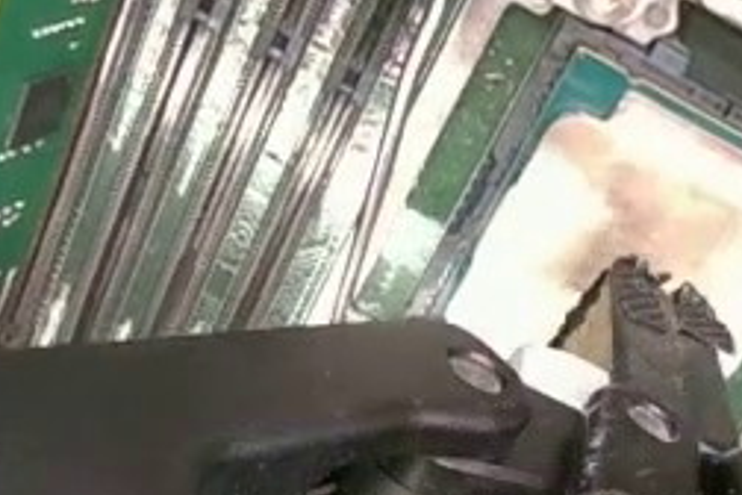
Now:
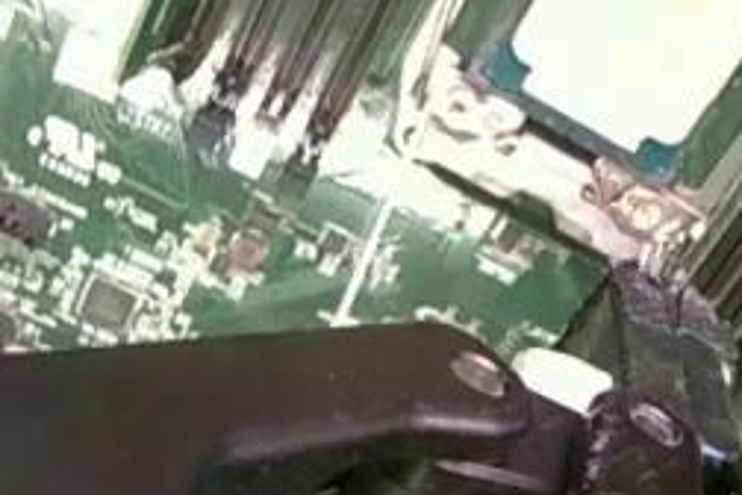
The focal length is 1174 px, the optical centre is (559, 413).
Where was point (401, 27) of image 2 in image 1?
[295, 291]
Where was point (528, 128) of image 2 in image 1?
hidden
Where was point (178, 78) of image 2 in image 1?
out of view
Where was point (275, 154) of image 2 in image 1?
hidden
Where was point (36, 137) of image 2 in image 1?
out of view
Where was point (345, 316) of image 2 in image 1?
out of view
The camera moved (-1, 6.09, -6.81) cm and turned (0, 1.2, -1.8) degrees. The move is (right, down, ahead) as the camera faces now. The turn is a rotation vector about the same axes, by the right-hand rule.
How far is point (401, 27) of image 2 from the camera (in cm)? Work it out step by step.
In image 1: (295, 291)
Lens distortion: small
Corrected for the turn = (295, 291) rotated by (0, -1.2, 1.8) degrees = (273, 282)
Parallax in y = 282 - 27 = 255 px
Pixels from centre = 282 - 413 = -131 px
Depth = (focal length × move down - pixels from centre × move ahead) / parallax = (1174 × 6.09 - (-131) × (-6.81)) / 255 = (7149.66 - 892.11) / 255 = 6257.55 / 255 = 24.5 cm
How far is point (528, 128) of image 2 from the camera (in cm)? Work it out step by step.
In image 1: hidden, so can't triangulate
Estimated depth ≈ 25.2 cm
